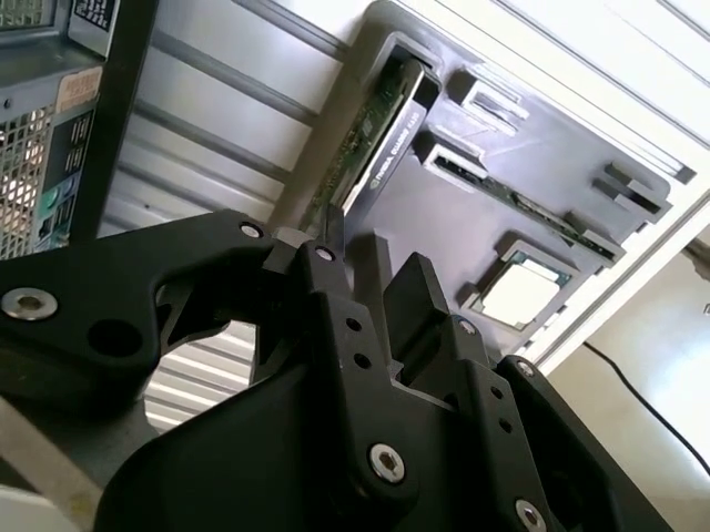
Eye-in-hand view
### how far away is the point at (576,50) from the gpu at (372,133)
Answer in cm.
about 13.7 centimetres

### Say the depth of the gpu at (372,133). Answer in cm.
about 18.7 centimetres

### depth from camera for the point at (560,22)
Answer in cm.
about 22.9 centimetres

